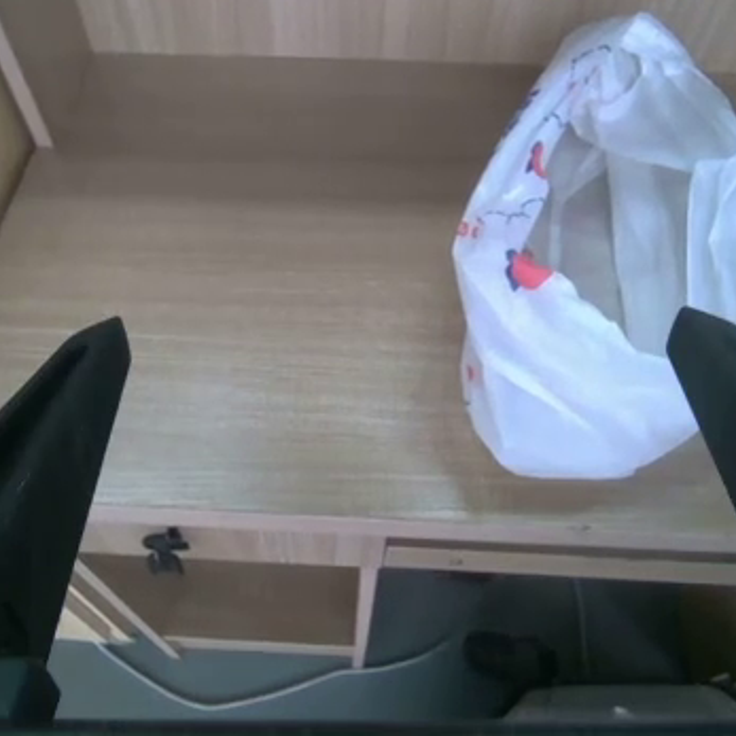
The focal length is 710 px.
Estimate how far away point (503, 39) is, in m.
0.67
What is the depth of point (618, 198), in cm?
55.9
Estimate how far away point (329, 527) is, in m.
0.44
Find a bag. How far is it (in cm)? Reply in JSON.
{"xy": [611, 228], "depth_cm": 55.5}
